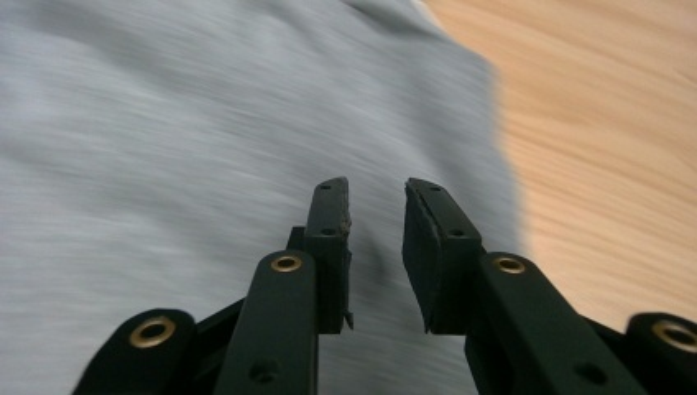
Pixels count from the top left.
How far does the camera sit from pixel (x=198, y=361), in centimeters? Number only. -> 6.0
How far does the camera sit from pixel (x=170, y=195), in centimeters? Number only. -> 13.5
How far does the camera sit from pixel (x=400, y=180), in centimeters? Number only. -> 14.4
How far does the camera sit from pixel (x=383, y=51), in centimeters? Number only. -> 16.3
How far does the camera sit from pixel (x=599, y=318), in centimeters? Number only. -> 12.3
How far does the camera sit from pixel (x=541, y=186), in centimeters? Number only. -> 14.8
